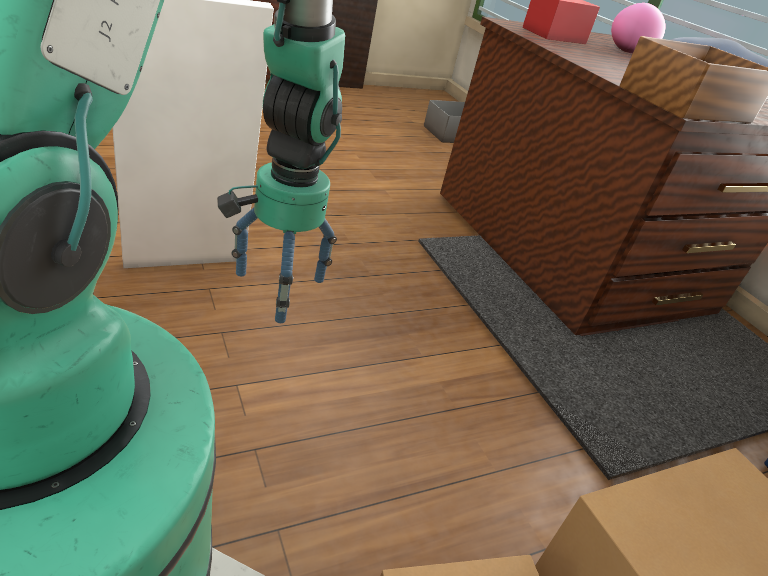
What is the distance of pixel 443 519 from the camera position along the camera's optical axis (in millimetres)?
1467

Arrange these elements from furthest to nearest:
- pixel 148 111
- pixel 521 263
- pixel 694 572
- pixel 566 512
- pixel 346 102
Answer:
1. pixel 346 102
2. pixel 521 263
3. pixel 148 111
4. pixel 566 512
5. pixel 694 572

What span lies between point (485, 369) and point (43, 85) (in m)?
1.785

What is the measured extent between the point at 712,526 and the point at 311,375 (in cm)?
111.1

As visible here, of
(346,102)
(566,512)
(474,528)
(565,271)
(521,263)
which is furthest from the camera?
(346,102)

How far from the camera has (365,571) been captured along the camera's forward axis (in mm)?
1318

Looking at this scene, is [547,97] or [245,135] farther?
[547,97]

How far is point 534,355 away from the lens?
205.4 cm

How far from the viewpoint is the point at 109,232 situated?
0.386 meters

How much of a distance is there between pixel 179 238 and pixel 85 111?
1.781 meters

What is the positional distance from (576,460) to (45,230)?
1679 mm

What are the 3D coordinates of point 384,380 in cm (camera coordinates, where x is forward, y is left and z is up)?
(183.4, -0.2, -29.6)

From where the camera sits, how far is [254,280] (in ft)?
6.980

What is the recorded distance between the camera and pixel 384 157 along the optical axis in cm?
331.9

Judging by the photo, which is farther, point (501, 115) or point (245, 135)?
point (501, 115)

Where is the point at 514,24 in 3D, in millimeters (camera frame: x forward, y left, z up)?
(2524, -575, 1160)

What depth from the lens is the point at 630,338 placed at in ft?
7.420

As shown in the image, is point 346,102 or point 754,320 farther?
point 346,102

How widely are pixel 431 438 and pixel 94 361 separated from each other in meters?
1.379

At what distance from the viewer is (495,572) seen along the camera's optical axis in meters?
1.140

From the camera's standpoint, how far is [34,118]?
12.64 inches

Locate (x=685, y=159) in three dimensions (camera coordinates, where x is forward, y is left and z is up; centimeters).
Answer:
(179.9, -94.6, 40.3)

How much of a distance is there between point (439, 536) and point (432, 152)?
100.88 inches
